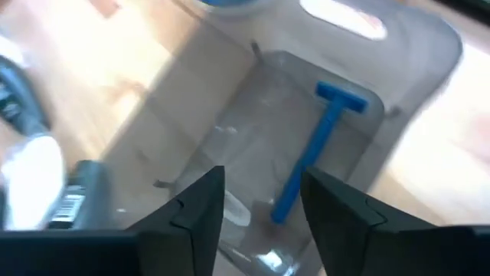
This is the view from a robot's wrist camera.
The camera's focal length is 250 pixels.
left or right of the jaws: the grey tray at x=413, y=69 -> Right for the grey tray at x=413, y=69.
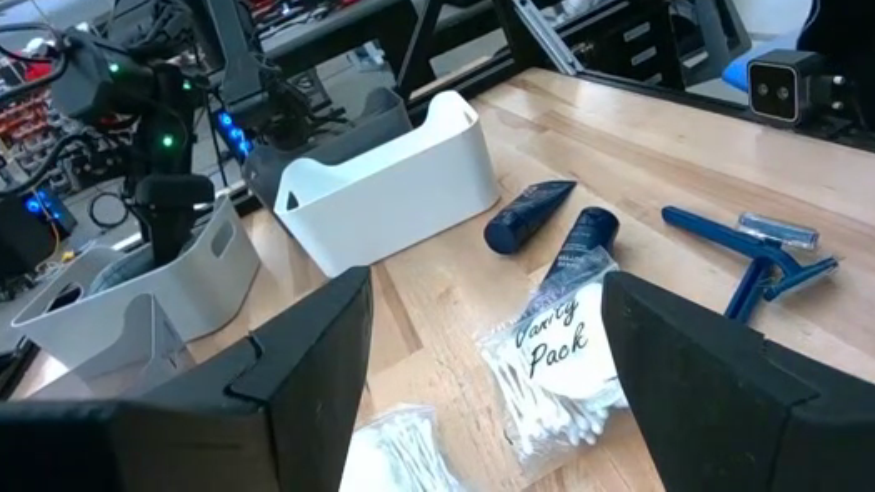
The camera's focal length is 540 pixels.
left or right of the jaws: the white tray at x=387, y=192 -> Left for the white tray at x=387, y=192.
